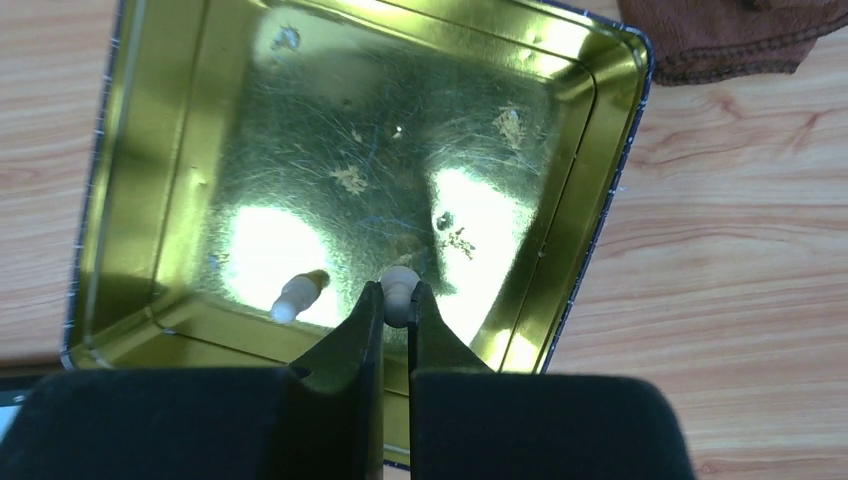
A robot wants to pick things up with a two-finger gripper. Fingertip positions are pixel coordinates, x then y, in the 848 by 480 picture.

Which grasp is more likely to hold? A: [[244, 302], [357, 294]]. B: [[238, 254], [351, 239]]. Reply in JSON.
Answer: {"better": "A", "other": "misses"}

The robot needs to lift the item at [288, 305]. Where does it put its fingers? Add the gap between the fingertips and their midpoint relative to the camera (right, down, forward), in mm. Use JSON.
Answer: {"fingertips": [[268, 266], [330, 316]], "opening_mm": 36, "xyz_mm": [-54, 24, 193]}

